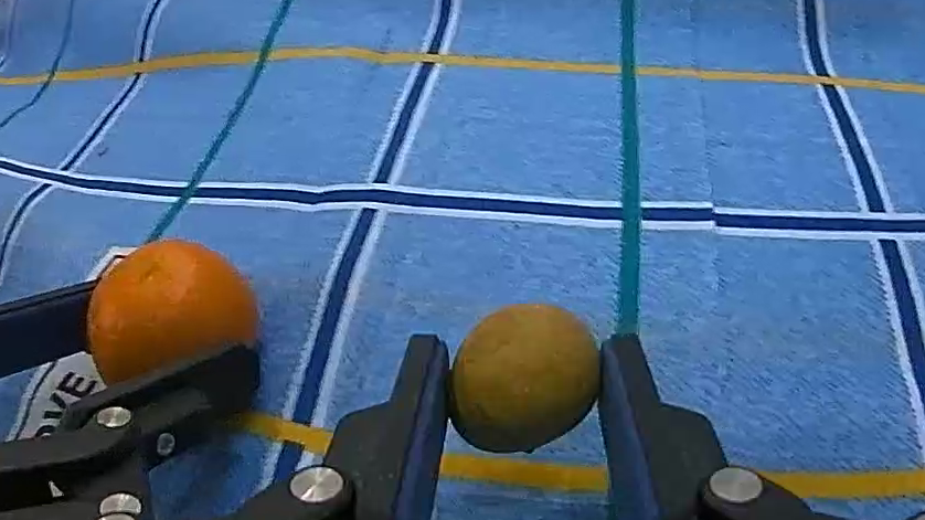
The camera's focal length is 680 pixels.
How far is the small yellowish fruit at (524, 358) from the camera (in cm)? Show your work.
Physical size ≈ 2.6 cm
Endpoints: (524, 304), (524, 453)
Size in the image = 453 - 304 = 149 px
Distance from the camera = focal length * physical size / size in the image = 680 * 2.6 / 149 = 11.9 cm
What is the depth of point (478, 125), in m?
0.231
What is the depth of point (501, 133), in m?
0.227
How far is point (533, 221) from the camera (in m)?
0.194
